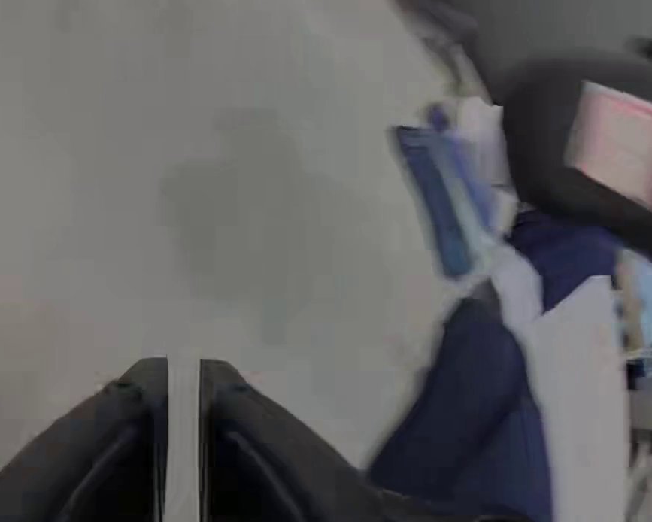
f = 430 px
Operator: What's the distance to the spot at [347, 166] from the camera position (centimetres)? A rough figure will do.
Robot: 30 centimetres
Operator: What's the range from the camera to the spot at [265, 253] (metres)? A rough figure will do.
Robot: 0.21 metres
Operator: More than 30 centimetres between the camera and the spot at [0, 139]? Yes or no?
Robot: no
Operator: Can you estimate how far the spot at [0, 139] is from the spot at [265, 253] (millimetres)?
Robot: 133 millimetres
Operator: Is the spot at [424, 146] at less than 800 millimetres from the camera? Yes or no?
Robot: yes
